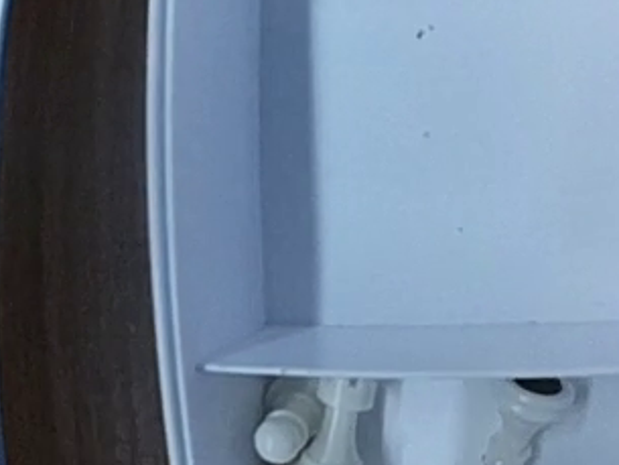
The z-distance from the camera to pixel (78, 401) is 15.9 centimeters.
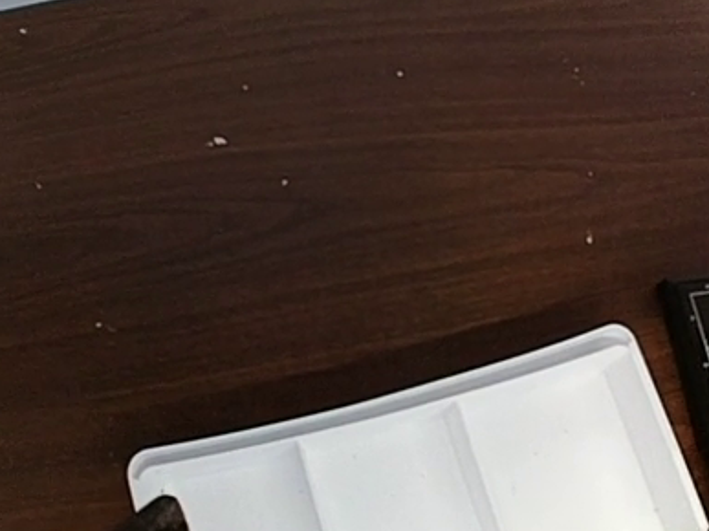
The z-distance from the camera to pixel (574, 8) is 48.1 centimeters.
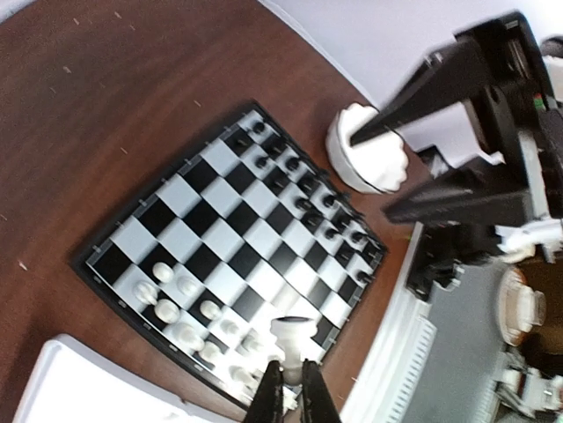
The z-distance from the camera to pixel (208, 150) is 30.7 centimeters.
